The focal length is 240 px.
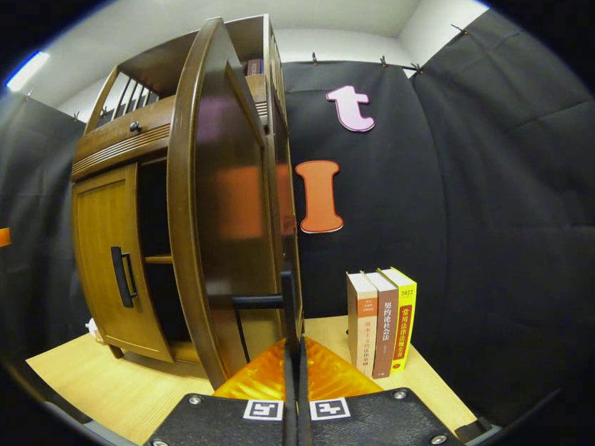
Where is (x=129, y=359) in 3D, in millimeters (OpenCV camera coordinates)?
(-558, 511, 474)

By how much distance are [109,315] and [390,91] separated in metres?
1.528

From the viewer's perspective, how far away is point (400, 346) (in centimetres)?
41.1

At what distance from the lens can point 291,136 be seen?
36.65 inches

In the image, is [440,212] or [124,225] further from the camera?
[440,212]

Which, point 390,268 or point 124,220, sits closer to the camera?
point 124,220

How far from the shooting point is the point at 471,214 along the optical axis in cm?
72.3

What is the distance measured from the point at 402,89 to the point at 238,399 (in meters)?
1.347

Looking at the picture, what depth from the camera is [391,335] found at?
15.79 inches

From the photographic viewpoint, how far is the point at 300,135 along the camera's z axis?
93.0 centimetres

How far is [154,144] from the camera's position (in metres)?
0.370

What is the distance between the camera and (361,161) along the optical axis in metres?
0.914

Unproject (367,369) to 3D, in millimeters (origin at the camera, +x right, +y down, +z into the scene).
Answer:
(174, 402, 430)

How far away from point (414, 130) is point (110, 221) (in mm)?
1197

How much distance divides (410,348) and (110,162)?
0.946 m

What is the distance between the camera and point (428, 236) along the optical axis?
87.1cm

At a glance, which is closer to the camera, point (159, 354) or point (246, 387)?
point (246, 387)
